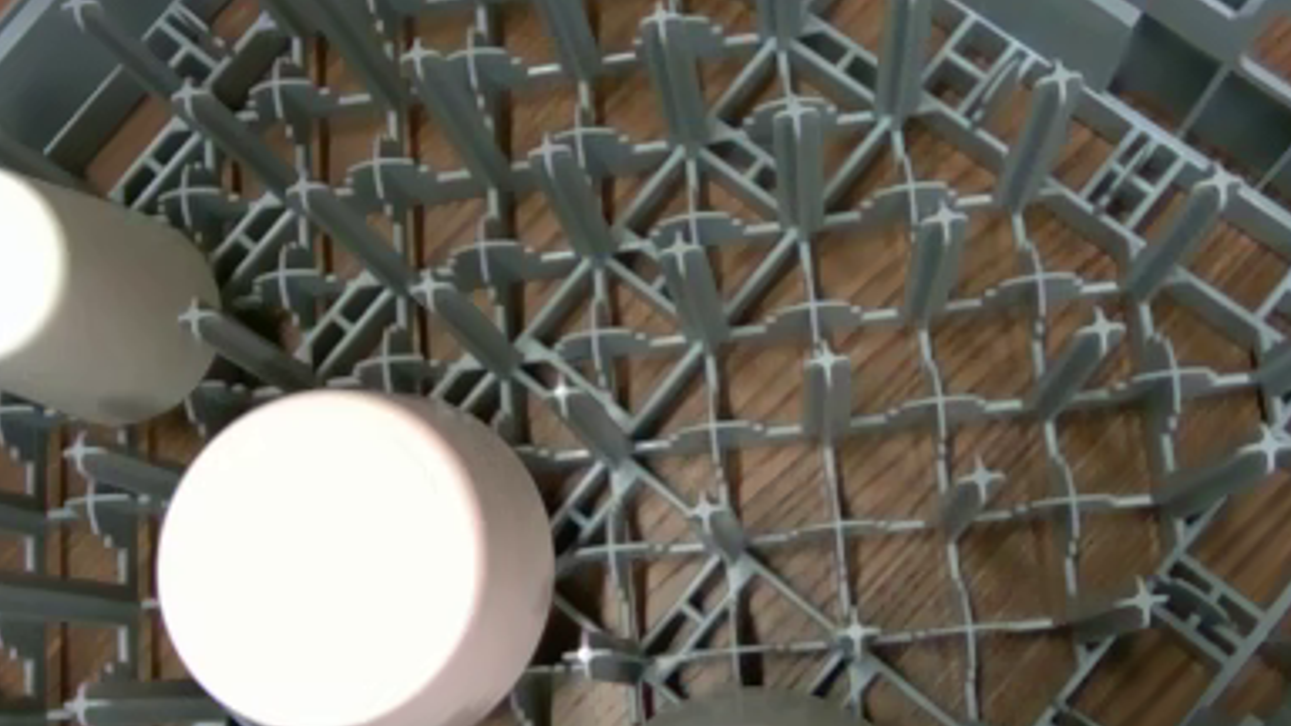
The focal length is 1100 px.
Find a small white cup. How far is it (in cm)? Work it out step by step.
Pixel: (35, 284)
Edges: (2, 389), (81, 192)
Span in pixels = √((81 − 2)² + (389 − 192)²) = 212 px
True span ≈ 6.2 cm
Distance = focal length × true span / span in pixels = 1100 × 6.2 / 212 = 32.2 cm
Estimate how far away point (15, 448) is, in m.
0.408
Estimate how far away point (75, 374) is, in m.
0.330
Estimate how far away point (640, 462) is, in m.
0.385
